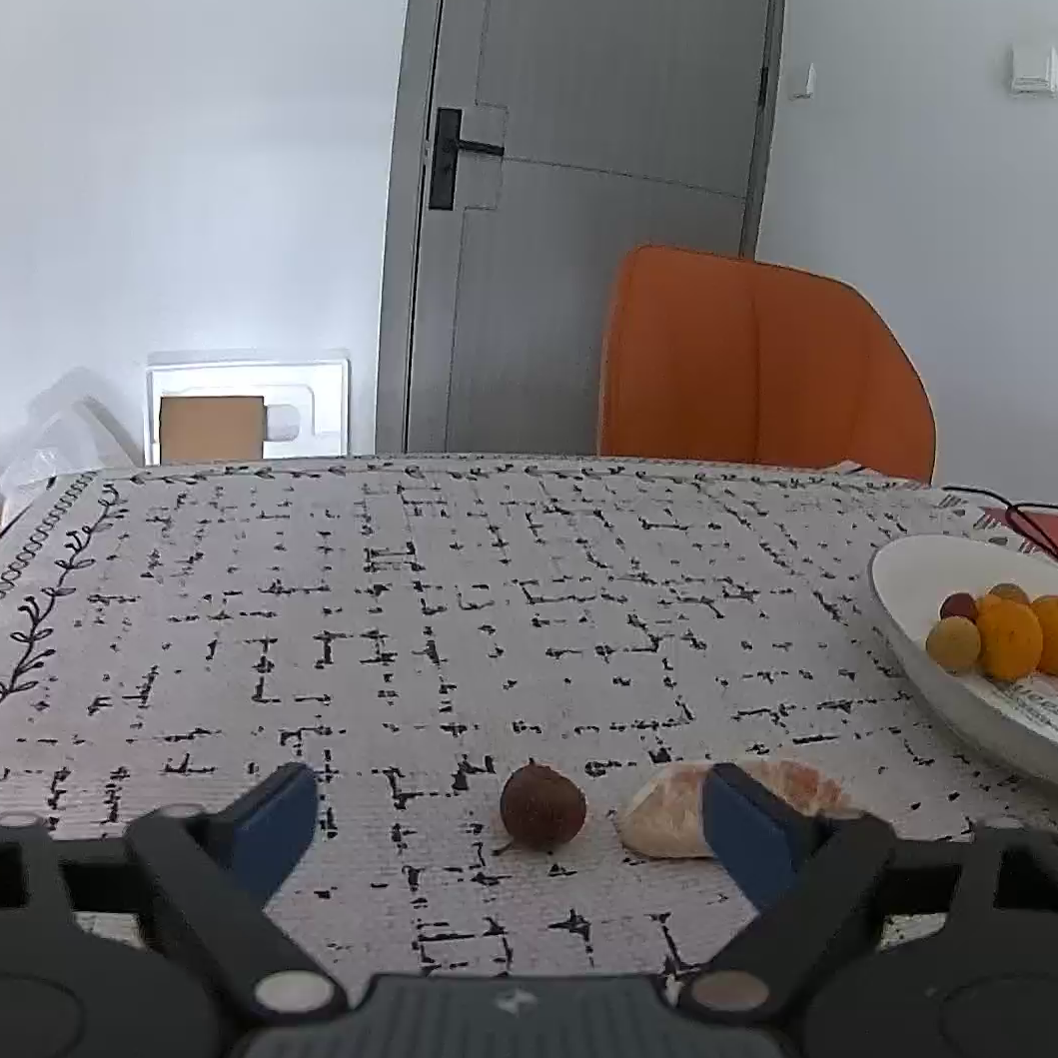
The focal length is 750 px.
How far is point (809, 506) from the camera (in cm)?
46.8
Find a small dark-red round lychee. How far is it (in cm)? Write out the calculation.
Location: (542, 806)
Edges: (501, 791), (581, 830)
Size in the image = √((581 - 501)² + (830 - 791)²) = 89 px
Real size ≈ 2.6 cm
Depth = focal length · real size / size in the image = 750 · 2.6 / 89 = 21.9 cm
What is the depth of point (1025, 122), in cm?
78.5
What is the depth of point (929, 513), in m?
0.492
